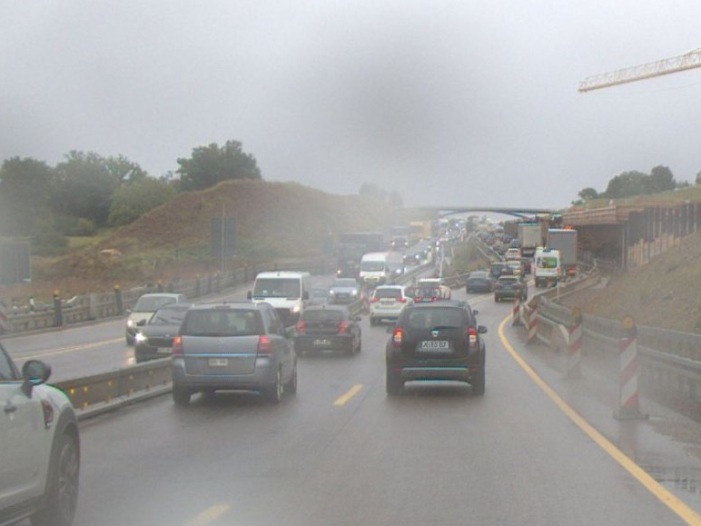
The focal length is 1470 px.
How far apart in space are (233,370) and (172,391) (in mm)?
1131

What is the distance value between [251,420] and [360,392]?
10.4 ft

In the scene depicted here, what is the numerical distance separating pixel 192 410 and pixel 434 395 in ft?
15.8

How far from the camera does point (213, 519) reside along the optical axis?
11.0 m

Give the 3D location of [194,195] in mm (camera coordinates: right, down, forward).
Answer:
(-2415, -984, 23226)

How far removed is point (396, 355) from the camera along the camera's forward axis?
25.8m

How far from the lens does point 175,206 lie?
77.5ft

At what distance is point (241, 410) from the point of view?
23.3m

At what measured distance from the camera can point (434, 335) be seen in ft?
84.4

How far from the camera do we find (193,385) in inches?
920

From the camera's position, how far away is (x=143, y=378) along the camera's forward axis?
23296 millimetres

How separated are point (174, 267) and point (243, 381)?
2006mm

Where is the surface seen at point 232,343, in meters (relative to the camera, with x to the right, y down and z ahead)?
(-1.83, 1.22, 23.27)

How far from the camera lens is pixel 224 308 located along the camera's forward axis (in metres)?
23.6

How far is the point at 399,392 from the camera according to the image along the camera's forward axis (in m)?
25.8

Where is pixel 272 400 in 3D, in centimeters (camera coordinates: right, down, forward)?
(-123, 210, 2365)
